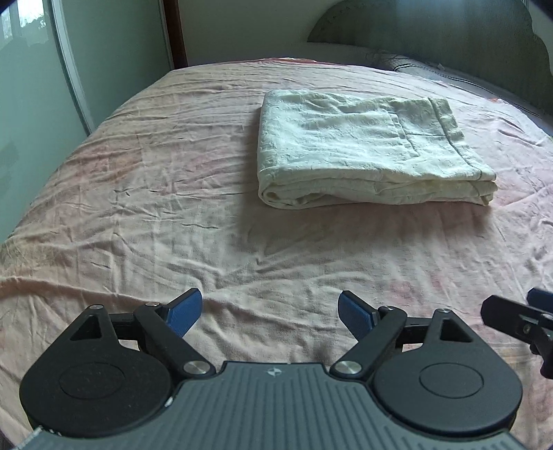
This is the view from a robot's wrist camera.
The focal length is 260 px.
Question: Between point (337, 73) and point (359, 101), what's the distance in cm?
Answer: 30.5

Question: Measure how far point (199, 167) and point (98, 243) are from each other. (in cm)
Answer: 13.9

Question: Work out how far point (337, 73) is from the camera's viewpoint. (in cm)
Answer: 54.6

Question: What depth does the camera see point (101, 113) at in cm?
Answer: 75.3

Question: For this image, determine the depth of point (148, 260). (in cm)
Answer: 20.3

